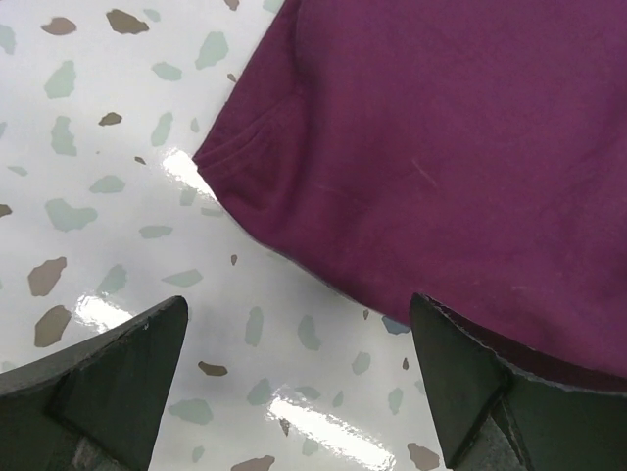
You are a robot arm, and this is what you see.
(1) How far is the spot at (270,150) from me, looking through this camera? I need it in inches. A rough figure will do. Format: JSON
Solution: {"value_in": 7}
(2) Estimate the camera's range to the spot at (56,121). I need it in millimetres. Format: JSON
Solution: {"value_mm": 174}
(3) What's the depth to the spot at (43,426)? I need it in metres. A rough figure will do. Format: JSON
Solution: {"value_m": 0.07}
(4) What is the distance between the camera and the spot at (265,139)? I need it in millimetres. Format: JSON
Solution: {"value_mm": 182}
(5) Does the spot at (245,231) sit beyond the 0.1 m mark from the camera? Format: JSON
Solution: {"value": true}
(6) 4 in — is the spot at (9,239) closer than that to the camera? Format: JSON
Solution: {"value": false}
